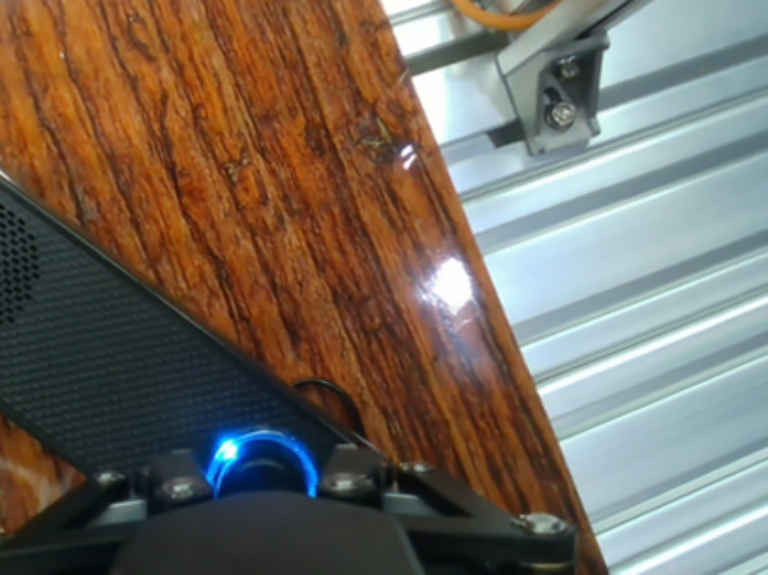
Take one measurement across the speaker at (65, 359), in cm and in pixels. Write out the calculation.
True size ≈ 5.7 cm
Opposite edges: (17, 424), (130, 273)
Size in pixels = sqrt((130 - 17)^2 + (424 - 273)^2) = 189 px
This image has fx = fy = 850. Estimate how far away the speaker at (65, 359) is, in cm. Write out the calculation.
Depth = focal length * true size / size in pixels = 850 * 5.7 / 189 = 25.6 cm
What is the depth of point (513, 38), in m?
0.358
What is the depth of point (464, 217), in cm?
34.8
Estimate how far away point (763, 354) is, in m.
0.363
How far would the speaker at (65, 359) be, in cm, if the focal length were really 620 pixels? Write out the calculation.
Depth = focal length * true size / size in pixels = 620 * 5.7 / 189 = 18.7 cm
